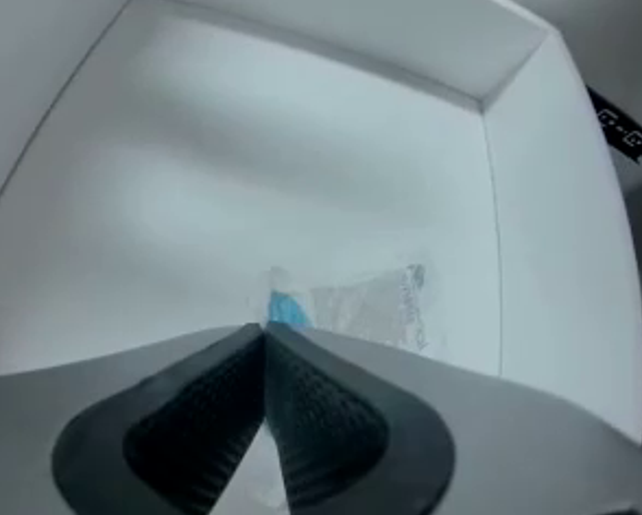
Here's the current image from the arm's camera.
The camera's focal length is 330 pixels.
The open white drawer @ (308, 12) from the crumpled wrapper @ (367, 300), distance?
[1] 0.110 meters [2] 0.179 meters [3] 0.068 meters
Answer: [2] 0.179 meters
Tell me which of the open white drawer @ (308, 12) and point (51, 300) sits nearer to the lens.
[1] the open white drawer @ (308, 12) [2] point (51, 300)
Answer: [2] point (51, 300)
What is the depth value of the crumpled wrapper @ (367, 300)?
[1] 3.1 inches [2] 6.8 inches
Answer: [2] 6.8 inches
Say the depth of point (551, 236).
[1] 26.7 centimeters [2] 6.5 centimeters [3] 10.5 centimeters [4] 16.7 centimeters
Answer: [4] 16.7 centimeters
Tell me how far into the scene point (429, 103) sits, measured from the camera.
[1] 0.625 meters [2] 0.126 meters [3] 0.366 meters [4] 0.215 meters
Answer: [4] 0.215 meters
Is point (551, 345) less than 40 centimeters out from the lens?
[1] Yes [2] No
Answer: [1] Yes
